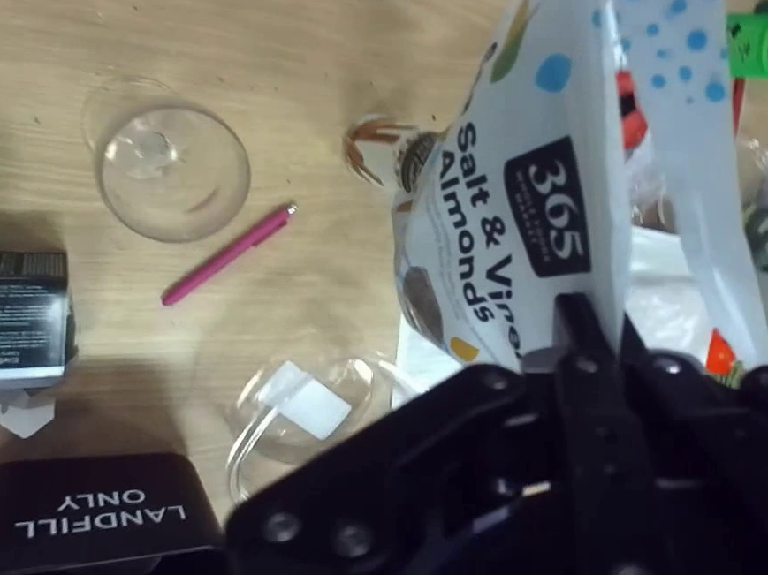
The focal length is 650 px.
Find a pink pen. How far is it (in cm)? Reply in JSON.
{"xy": [274, 223], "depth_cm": 58.7}
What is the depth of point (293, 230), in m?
0.607
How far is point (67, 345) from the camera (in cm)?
48.3
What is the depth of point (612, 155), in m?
0.142
